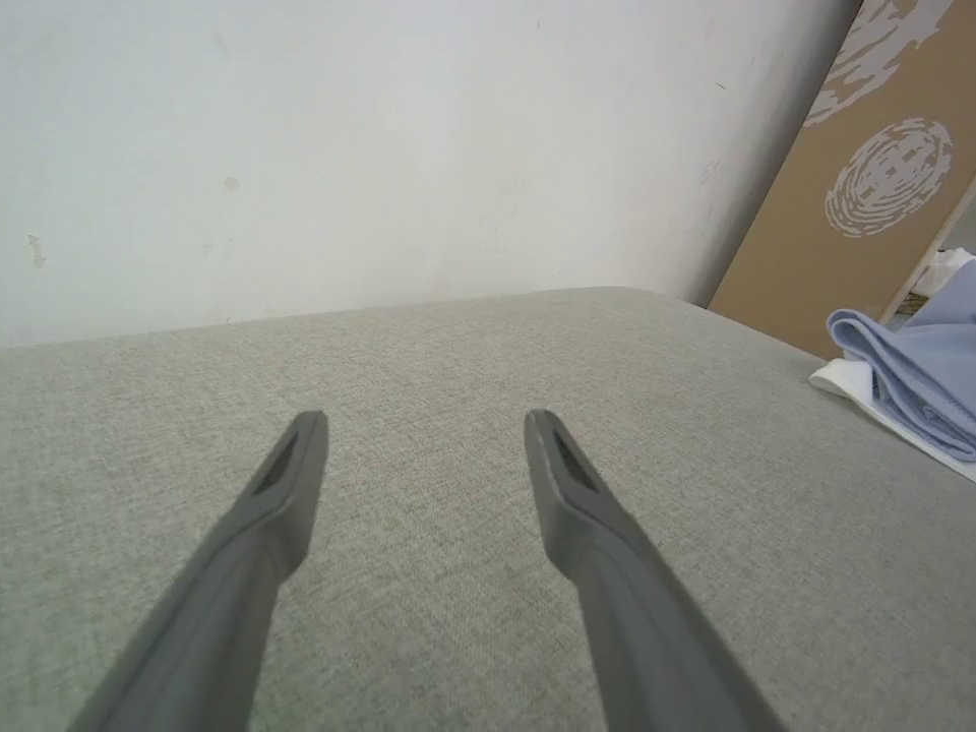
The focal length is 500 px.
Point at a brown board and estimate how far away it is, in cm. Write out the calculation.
Location: (940, 62)
Edge pixels: (815, 104), (962, 194)
Size in the image = sqrt((962 - 815)^2 + (194 - 104)^2) = 172 px
True size: about 24.4 cm
Distance = focal length * true size / size in the image = 500 * 24.4 / 172 = 70.9 cm
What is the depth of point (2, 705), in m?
0.09
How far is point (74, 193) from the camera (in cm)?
31.6
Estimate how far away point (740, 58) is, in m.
0.70
